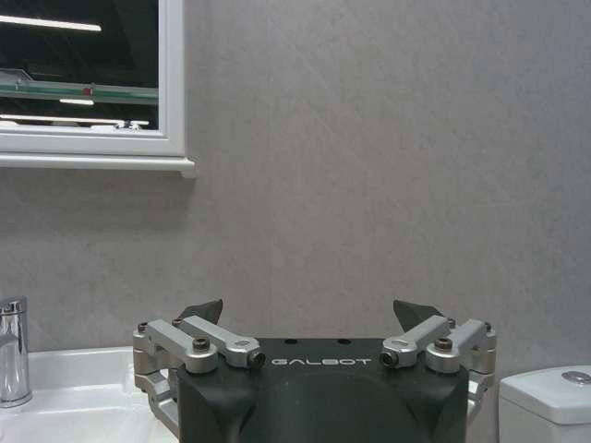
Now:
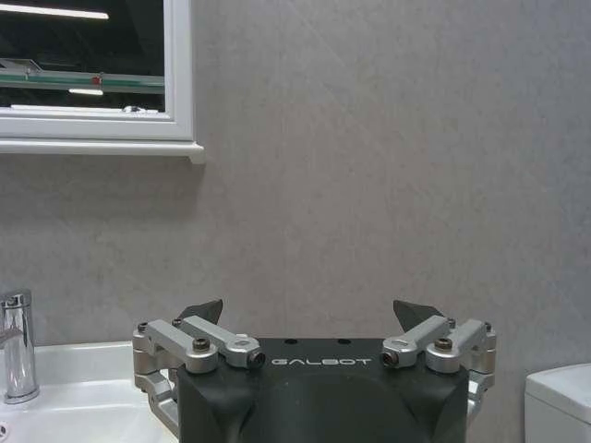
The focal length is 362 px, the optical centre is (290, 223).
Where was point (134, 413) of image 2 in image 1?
[125, 415]
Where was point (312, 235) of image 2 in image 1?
[297, 246]
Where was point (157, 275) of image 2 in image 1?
[148, 283]
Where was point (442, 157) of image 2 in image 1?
[420, 172]
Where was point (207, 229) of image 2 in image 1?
[197, 239]
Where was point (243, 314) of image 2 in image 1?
[230, 320]
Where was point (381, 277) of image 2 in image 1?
[363, 285]
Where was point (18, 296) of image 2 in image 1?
[14, 303]
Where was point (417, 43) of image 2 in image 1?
[396, 67]
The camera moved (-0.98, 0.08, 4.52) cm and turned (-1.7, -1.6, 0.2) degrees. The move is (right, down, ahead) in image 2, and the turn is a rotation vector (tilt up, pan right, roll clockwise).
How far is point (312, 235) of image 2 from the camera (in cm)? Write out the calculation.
In image 1: (297, 246)
Lens distortion: small
Without the rotation = (297, 246) rotated by (1.7, 1.6, -0.2) degrees = (307, 235)
Shift in x = 307 - 312 = -5 px, too small to triangulate
Estimated depth ≈ 80.3 cm
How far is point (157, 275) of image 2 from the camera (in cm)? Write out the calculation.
In image 1: (148, 283)
Lens distortion: small
Without the rotation = (148, 283) rotated by (1.7, 1.6, -0.2) degrees = (160, 272)
Shift in x = 160 - 157 = 3 px, too small to triangulate
Estimated depth ≈ 74.2 cm
